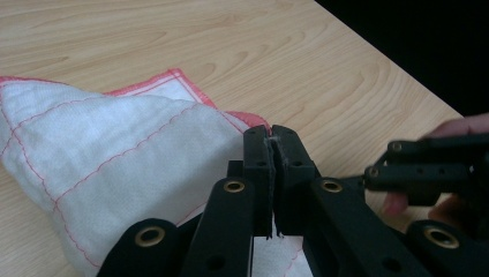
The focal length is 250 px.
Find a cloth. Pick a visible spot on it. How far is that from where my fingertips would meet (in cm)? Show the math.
Where the fingertips would meet: pixel (265, 155), depth ~ 11.4 cm
Cloth: pixel (115, 156), depth ~ 15.3 cm
Forward = object depth - fingertip depth = 15.3 - 11.4 = 3.9 cm
Right of the fingertips ~ -8.9 cm
Down from the fingertips ~ 0.3 cm
Distance = sqrt(forward**2 + right**2 + down**2) = sqrt(3.9**2 + (-8.9)**2 + 0.3**2) = 9.7 cm
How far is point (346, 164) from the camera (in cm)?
23.9
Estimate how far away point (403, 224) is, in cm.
21.8
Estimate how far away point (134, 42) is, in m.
0.250
